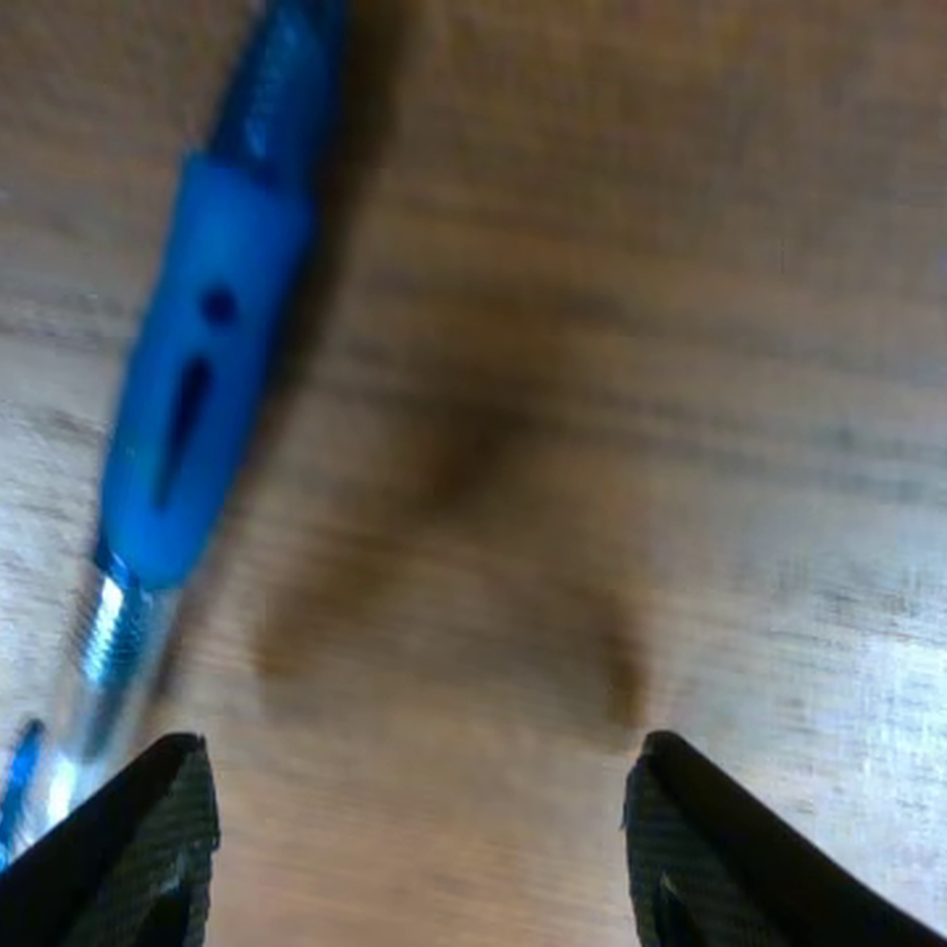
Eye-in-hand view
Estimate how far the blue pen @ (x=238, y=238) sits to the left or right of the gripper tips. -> About 1.6 cm left.
